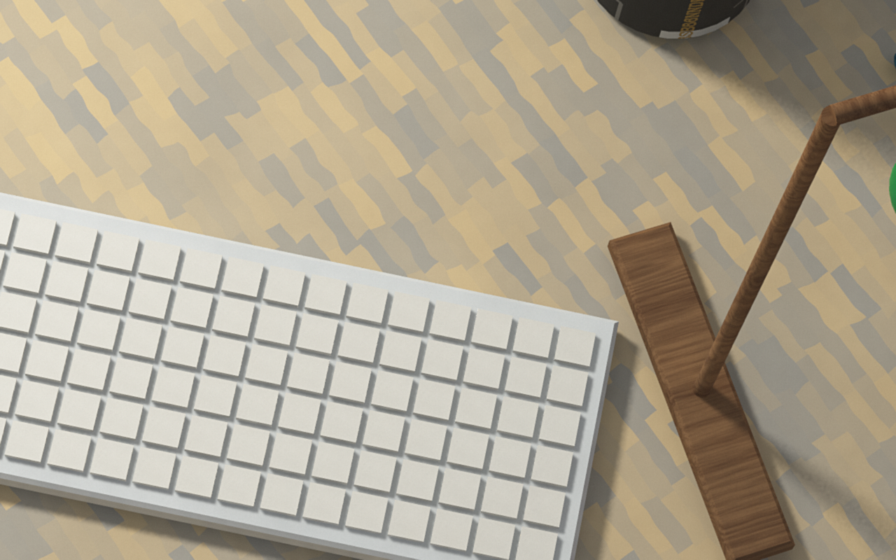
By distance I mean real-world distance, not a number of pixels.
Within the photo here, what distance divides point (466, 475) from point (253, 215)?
0.523 ft

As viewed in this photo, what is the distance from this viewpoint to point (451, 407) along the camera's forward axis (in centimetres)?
148.8

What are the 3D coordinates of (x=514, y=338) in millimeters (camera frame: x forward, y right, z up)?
(1501, 30, -26)

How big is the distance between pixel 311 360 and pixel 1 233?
0.494 ft

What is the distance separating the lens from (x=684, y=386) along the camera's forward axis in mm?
1501

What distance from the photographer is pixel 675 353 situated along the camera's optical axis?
59.29 inches

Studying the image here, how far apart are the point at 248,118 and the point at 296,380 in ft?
0.442

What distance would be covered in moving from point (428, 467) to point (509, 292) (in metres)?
0.098

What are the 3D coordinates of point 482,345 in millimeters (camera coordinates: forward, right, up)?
(1497, 15, -29)

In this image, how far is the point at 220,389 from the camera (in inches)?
58.25

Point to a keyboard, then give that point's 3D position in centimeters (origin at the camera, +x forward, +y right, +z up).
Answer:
(290, 393), at (148.5, -7.0, -5.0)

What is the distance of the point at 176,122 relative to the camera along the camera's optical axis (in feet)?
5.048

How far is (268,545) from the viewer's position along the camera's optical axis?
1475 mm

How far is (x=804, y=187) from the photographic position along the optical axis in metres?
1.253

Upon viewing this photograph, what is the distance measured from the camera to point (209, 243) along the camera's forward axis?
1505 millimetres
